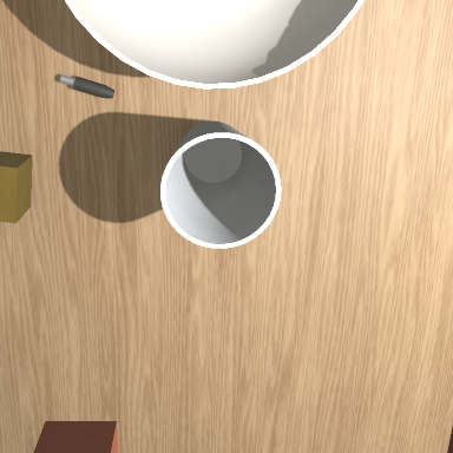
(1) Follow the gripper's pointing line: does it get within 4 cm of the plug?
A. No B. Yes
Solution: A.
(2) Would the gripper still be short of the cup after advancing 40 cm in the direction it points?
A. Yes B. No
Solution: B.
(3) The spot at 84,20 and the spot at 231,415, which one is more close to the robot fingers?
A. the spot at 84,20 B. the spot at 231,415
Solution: A.
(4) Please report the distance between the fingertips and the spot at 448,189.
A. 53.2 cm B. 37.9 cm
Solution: B.
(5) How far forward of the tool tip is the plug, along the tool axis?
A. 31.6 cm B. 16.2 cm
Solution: A.
